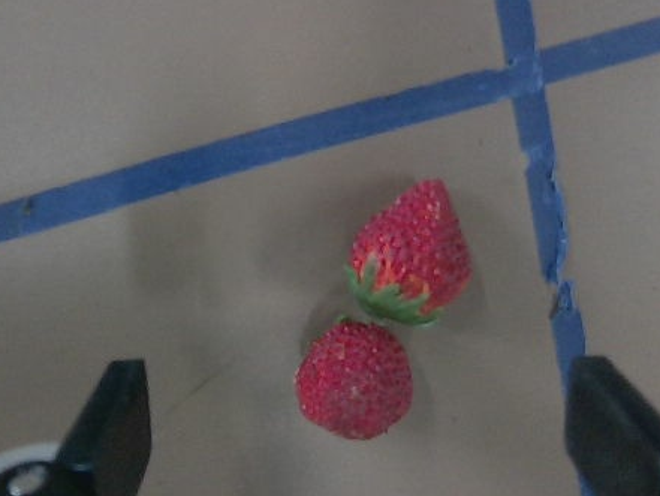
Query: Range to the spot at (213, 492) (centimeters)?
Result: Roughly 21.1 centimeters
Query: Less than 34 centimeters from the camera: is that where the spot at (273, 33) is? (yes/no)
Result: Yes
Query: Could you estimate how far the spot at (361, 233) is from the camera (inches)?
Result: Roughly 7.3 inches
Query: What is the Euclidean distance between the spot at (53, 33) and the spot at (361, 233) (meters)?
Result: Roughly 0.093 meters
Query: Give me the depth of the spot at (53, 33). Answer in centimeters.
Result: Roughly 16.9 centimeters
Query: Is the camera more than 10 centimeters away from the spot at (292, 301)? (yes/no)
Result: Yes
